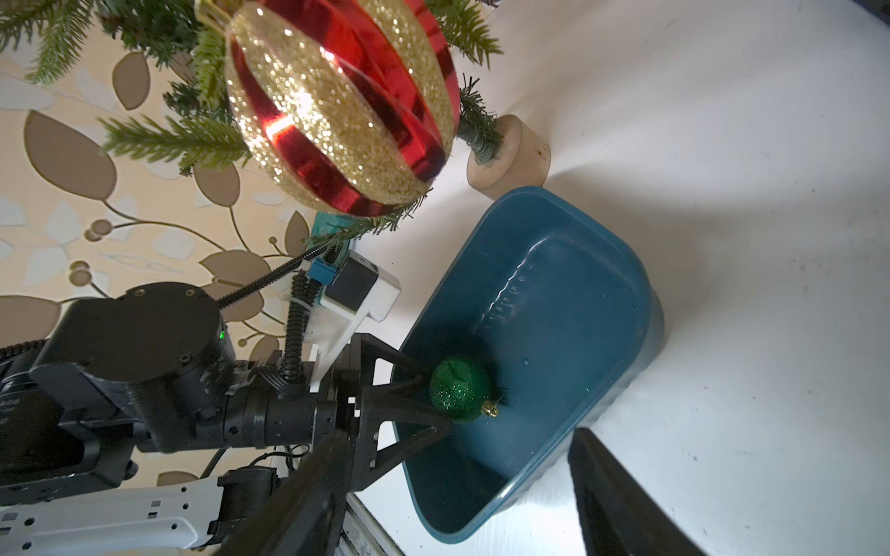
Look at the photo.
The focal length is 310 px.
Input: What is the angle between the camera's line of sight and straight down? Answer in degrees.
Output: 53°
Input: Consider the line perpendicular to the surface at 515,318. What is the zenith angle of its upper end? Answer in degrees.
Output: 2°
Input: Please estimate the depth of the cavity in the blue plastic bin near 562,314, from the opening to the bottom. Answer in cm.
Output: 5.8 centimetres
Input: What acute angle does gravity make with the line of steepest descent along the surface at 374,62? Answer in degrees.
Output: 10°
